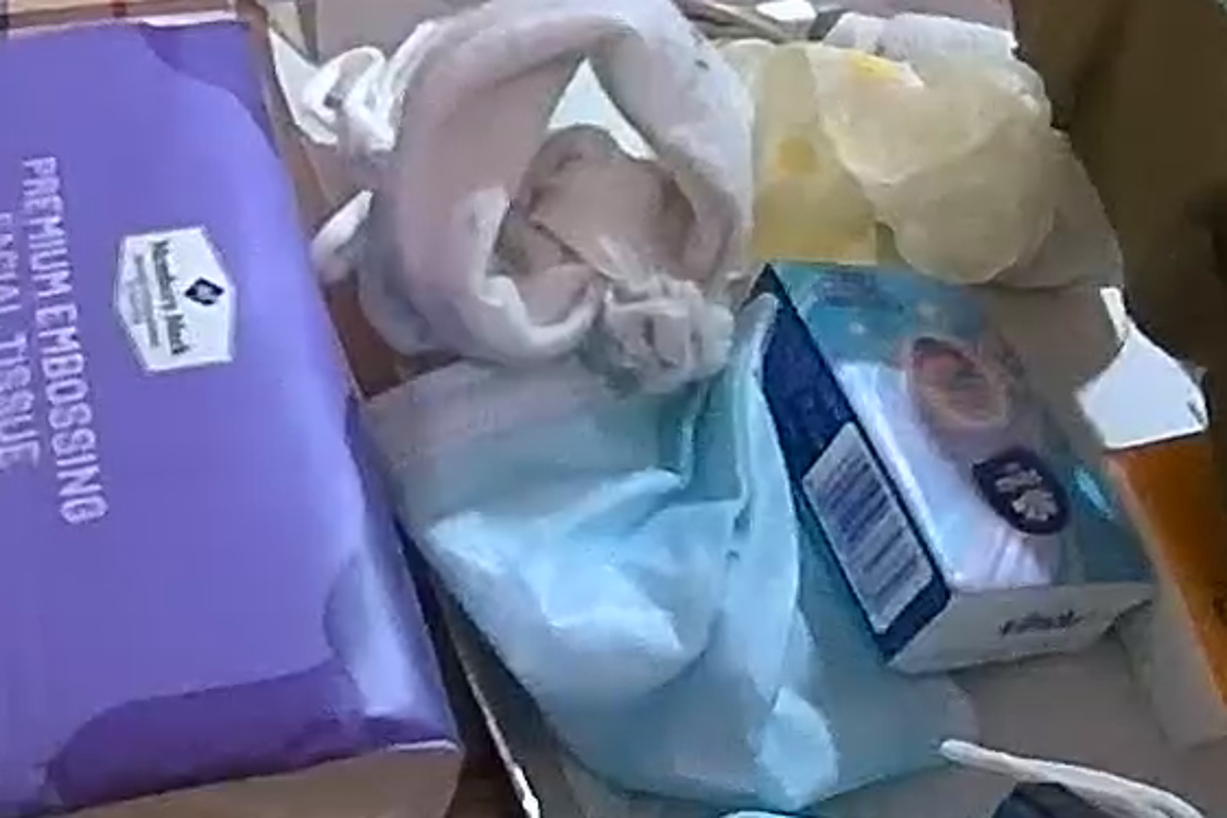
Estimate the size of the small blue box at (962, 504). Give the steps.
Actual size ~ 7.4 cm
Endpoints: (851, 269), (1036, 658)
Size in pixels = sqrt((1036 - 851)**2 + (658 - 269)**2) = 431 px
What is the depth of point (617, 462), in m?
0.256
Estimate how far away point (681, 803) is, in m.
0.243
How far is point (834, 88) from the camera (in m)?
0.286
